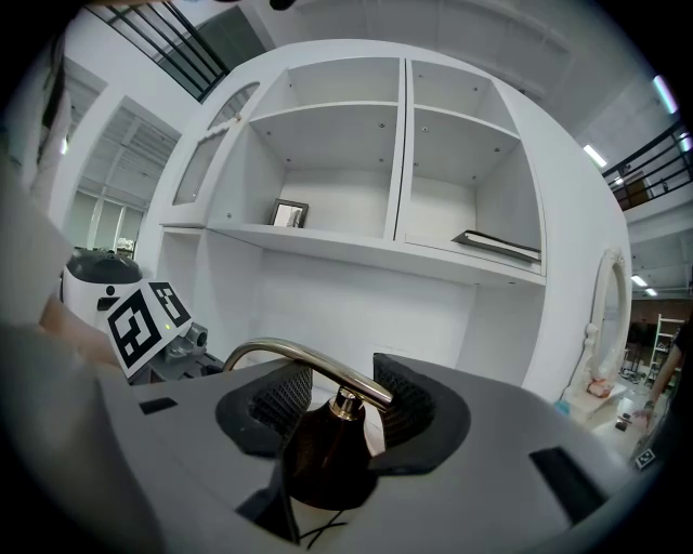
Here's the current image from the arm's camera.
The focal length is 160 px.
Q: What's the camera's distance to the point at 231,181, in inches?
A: 13.3 inches
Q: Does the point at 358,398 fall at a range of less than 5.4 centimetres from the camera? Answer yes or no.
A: no
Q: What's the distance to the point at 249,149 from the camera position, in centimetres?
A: 35.6 centimetres
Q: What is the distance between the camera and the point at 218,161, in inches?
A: 11.9 inches
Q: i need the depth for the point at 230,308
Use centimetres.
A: 42.0 centimetres
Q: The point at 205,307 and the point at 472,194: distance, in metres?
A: 0.853 metres
